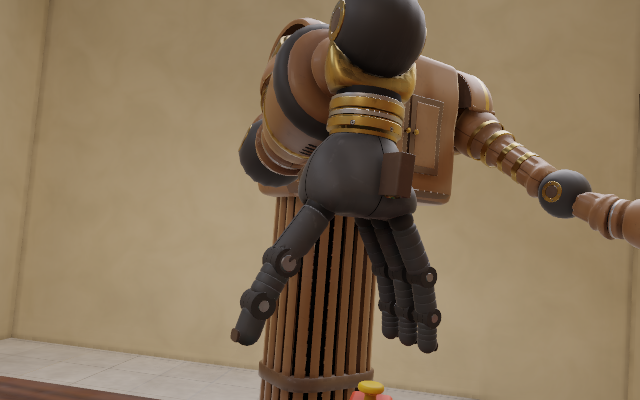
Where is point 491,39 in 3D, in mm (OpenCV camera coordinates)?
(1225, -1147, 3689)

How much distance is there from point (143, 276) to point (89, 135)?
1247 mm

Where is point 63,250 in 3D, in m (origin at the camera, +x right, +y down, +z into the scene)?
(-2.079, 0.409, 4.185)

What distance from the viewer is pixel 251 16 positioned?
404.1 cm

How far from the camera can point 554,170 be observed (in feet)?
3.527

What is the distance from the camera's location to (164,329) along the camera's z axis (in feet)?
13.039

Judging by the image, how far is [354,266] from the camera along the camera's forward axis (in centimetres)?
123.5

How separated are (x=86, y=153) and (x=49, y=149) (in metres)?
0.345

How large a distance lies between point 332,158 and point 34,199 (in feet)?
14.960

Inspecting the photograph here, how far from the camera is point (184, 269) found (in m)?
3.982

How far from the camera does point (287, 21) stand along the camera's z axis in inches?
156.81

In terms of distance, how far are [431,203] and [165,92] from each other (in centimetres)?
343.1

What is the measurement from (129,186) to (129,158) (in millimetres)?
226

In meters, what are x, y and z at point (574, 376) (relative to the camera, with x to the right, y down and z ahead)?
(1.687, 1.170, 3.422)

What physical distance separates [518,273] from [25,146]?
3.950 m

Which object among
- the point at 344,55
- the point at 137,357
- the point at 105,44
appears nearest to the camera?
the point at 344,55

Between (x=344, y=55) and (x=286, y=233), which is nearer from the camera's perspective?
(x=286, y=233)

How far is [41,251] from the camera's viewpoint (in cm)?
422.1

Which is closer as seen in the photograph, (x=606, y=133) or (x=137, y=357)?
(x=606, y=133)

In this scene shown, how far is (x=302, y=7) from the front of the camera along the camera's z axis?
156.27 inches

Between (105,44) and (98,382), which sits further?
(105,44)

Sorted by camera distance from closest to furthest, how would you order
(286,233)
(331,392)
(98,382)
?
1. (286,233)
2. (331,392)
3. (98,382)

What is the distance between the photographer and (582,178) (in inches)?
39.65
